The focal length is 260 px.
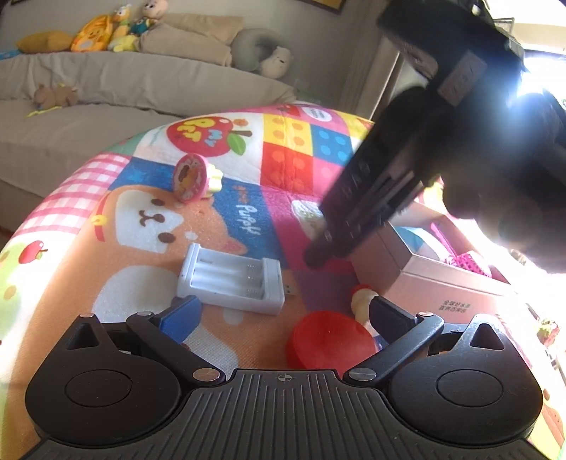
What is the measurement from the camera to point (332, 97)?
1.158m

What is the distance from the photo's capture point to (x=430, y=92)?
3.46 inches

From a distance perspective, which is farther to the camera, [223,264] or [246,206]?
[246,206]

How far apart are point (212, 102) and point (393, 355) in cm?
119.0

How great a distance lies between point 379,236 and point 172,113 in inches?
43.46

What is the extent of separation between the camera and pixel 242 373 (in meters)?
0.061

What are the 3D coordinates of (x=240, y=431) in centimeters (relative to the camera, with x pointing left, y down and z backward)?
(0.9, 4.0, -4.2)

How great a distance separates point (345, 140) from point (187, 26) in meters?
1.062

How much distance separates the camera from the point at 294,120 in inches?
20.03

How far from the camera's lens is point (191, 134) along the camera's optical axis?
39.1 cm

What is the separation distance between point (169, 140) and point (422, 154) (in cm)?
37.3

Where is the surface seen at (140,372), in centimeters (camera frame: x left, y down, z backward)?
(3.7, 3.6, -5.4)

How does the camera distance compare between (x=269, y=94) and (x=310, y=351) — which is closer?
(x=310, y=351)

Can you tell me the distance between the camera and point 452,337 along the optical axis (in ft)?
0.264

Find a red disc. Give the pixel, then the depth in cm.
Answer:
(327, 341), 16.3 cm

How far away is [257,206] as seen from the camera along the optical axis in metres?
0.341

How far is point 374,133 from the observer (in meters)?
0.106

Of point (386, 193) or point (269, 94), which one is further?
point (269, 94)
